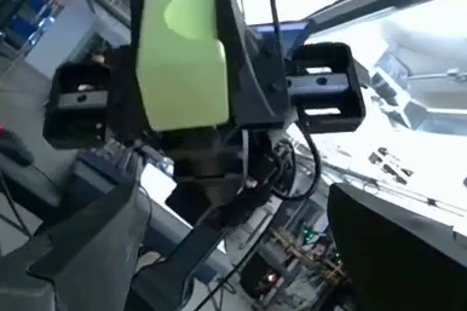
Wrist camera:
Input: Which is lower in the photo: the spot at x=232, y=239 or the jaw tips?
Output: the spot at x=232, y=239
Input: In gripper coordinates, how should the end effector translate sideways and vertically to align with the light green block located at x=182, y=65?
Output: left by 1.8 cm, up by 3.0 cm
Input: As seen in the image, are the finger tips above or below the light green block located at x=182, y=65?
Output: below
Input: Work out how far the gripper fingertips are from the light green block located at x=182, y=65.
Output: 4.8 cm
